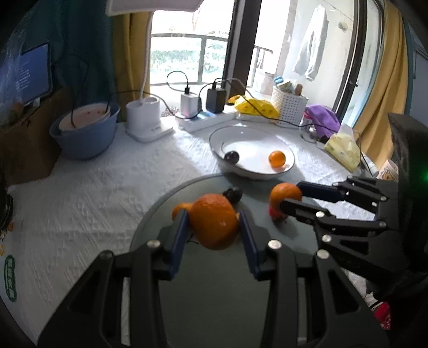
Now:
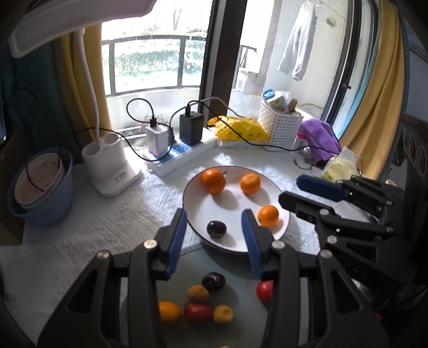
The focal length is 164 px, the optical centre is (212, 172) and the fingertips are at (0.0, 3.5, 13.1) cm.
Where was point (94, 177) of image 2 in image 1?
[133, 127]
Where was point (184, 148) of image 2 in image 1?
[210, 114]
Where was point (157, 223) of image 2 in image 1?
[185, 158]
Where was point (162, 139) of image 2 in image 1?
[193, 102]
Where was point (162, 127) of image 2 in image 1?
[194, 95]
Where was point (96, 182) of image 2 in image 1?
[134, 131]
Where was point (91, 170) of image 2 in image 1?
[131, 121]
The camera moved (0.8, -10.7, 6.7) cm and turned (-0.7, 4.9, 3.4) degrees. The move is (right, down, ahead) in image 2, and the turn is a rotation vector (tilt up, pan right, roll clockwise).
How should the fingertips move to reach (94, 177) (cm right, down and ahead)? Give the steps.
Match in image 1: (133, 127)
Lens distortion: too large to triangulate
Depth by eye: about 25.6 cm
Right of the camera: about -22.8 cm
Down from the camera: about 0.9 cm
From the fingertips = (right, down, depth) - fingertips = (-22.8, 0.9, 25.6) - (0.0, 3.5, 13.1) = (-22.8, -2.6, 12.5) cm
If I closed now, would that point be between the fingertips? no
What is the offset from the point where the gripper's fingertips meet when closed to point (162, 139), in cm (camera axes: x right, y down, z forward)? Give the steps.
Match in image 1: (193, 102)
Lens distortion: too large to triangulate
Depth by eye: about 30.0 cm
Right of the camera: about -9.6 cm
Down from the camera: about -6.4 cm
From the fingertips = (right, down, depth) - fingertips = (-9.6, -6.4, 30.0) - (0.0, 3.5, 13.1) = (-9.6, -9.9, 16.9) cm
If I closed now, would that point be between the fingertips? no
